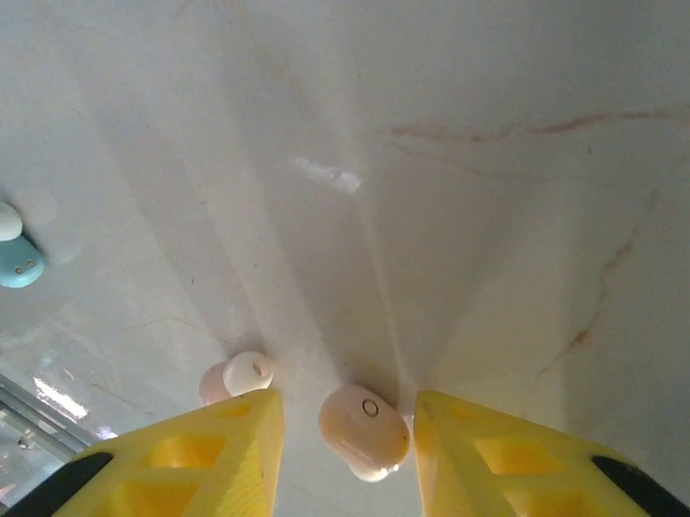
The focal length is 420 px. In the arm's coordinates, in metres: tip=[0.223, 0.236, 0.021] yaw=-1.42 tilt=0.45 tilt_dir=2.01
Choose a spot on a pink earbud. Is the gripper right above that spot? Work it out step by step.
Pink earbud: pixel (366, 432)
Spot straight below the gripper: (348, 410)
Error right in the picture ≈ 0.007 m
Error up in the picture ≈ 0.003 m
Picture right, in the arm's axes = (cos(yaw), sin(yaw)) = (cos(-1.42), sin(-1.42)) = (0.150, -0.989)
Picture up, in the arm's axes = (-sin(yaw), cos(yaw)) = (0.989, 0.150)
Move = error right × picture right + error up × picture up = 0.007 × (0.150, -0.989) + 0.003 × (0.989, 0.150) = (0.004, -0.006) m
New position = tip + move = (0.223, 0.236) + (0.004, -0.006) = (0.227, 0.230) m
Distance to move = √(0.004² + (-0.006)²) = 0.007 m
Lined up (within 0.02 m)? 0.007 < 0.02, so yes
